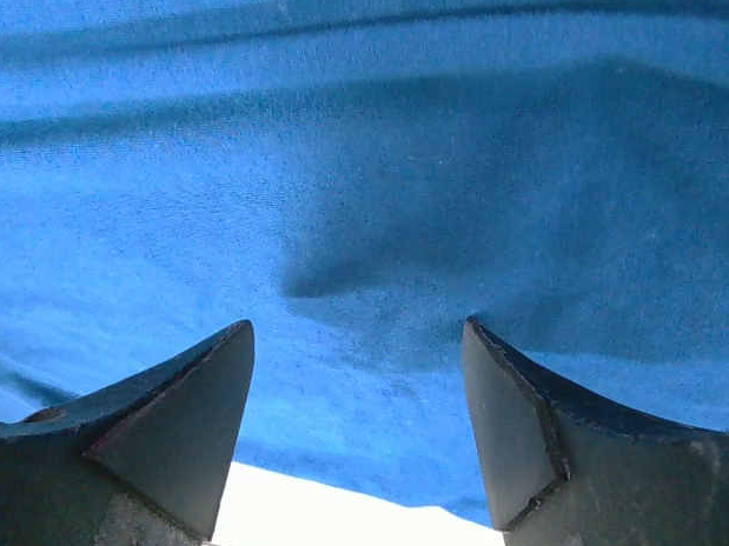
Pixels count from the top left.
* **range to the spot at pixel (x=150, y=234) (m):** 0.161
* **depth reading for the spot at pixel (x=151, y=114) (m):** 0.132
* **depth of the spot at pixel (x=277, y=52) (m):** 0.110
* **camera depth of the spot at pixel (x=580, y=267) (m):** 0.118
